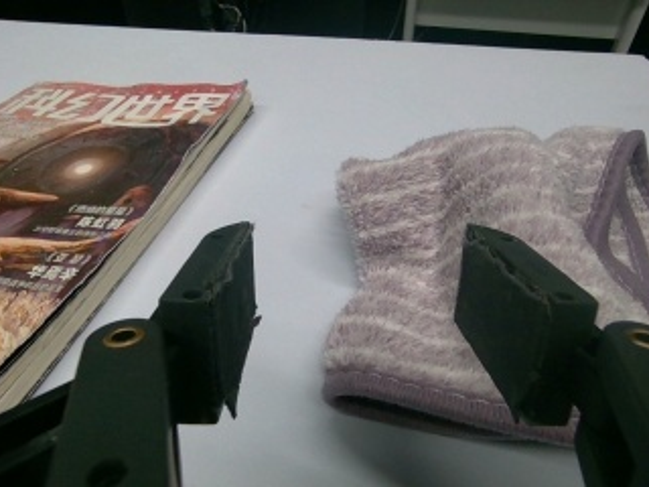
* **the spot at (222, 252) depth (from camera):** 8.7 cm
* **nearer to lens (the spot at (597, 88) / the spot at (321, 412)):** the spot at (321, 412)
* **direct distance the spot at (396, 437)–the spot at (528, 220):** 8.6 cm
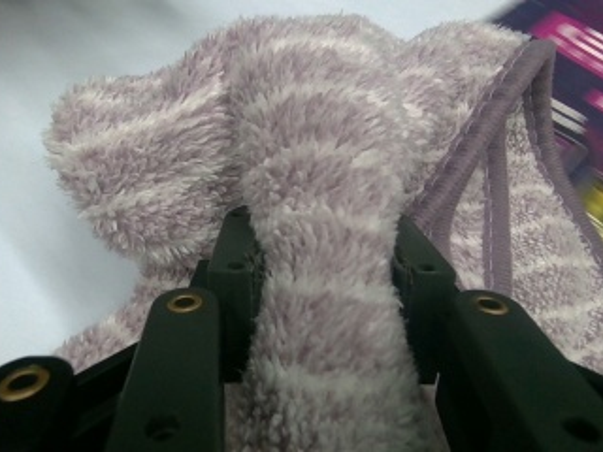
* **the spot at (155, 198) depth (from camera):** 7.9 cm
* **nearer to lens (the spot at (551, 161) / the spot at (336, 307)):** the spot at (336, 307)
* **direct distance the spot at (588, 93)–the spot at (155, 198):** 18.0 cm
